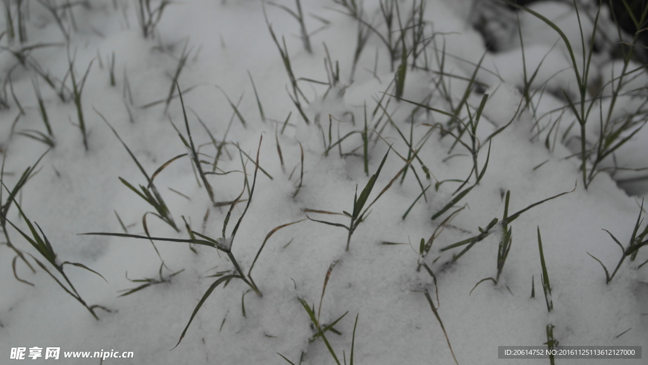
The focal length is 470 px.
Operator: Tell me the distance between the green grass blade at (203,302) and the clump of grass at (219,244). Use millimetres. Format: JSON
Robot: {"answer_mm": 57}
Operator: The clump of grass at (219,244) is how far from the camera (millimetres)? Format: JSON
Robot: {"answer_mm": 289}
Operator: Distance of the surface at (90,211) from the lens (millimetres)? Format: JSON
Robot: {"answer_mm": 406}
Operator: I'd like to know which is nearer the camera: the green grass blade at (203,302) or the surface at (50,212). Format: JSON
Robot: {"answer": "green grass blade at (203,302)"}
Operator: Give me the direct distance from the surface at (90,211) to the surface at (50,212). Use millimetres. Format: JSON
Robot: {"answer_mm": 31}
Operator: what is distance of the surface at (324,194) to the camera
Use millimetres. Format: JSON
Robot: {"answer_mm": 376}
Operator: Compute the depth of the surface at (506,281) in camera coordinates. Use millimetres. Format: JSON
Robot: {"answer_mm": 348}
